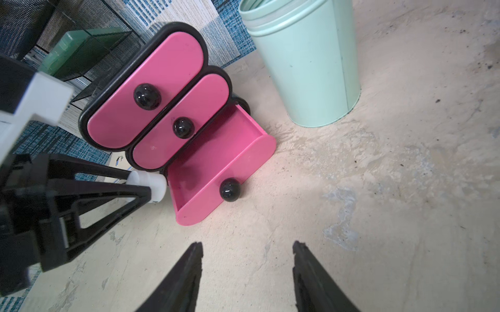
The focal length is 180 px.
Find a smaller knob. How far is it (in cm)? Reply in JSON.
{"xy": [183, 127], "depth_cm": 25.1}
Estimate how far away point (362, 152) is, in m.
0.203
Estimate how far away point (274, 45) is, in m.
0.178
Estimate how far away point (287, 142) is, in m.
0.268
